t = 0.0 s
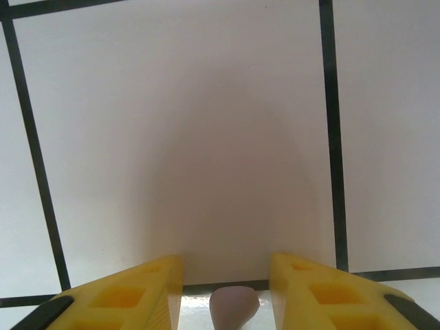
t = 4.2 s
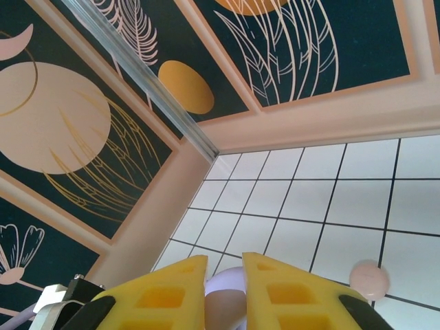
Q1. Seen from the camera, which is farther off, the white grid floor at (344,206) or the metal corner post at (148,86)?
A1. metal corner post

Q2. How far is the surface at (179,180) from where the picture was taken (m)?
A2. 0.85

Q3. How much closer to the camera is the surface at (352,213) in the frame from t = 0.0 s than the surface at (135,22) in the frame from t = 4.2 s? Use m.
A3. 0.55

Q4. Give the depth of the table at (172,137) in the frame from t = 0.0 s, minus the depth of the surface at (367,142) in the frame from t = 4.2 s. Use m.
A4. -0.47

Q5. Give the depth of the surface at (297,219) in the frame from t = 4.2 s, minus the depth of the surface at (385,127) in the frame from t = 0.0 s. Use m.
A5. 0.45

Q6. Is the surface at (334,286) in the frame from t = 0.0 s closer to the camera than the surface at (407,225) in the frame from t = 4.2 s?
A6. yes

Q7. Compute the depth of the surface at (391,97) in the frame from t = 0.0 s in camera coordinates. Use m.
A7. 0.08

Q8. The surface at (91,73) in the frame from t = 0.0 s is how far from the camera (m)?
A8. 0.09

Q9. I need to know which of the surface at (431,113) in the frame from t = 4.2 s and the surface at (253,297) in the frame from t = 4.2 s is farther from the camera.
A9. surface at (431,113) in the frame from t = 4.2 s

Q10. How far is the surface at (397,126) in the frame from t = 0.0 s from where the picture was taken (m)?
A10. 0.08

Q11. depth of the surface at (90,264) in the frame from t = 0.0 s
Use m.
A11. 0.10

